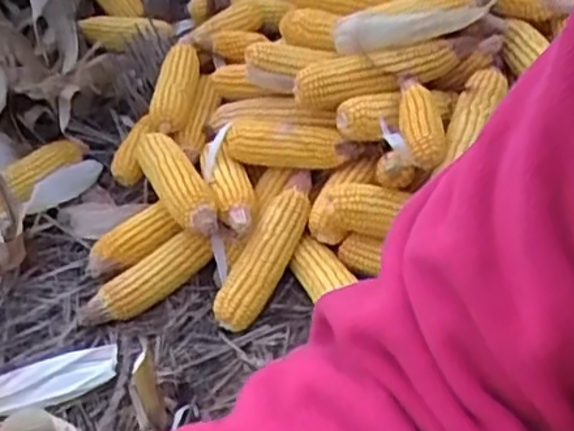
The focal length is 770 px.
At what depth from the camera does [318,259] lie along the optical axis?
0.92m

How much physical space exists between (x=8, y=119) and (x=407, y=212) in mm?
905

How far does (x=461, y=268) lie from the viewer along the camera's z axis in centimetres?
30.0

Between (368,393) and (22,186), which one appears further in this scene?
(22,186)

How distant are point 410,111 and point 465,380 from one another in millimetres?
585

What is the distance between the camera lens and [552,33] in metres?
1.02

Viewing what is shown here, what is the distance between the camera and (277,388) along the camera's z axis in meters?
0.33

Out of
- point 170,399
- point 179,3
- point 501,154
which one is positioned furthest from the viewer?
point 179,3

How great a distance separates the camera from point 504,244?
0.937 ft

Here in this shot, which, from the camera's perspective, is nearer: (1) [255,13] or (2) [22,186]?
(2) [22,186]

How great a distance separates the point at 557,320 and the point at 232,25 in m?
0.93

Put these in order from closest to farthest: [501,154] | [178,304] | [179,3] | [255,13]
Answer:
[501,154]
[178,304]
[255,13]
[179,3]

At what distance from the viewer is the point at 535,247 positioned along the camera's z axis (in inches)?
10.88

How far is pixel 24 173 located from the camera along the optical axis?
1008 mm

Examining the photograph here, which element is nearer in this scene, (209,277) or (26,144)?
(209,277)

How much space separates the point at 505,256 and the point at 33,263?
79.1 centimetres

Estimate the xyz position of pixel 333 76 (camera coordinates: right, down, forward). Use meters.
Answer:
(0.055, -0.165, 0.920)

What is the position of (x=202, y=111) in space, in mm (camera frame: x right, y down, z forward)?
(-114, -140, 1044)

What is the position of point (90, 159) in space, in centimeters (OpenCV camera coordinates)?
(-27.2, -7.7, 106.8)

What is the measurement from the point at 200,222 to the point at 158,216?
9.8cm

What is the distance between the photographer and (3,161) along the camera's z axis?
110.3 cm

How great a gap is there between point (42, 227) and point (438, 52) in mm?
547

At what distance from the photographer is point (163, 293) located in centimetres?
94.0
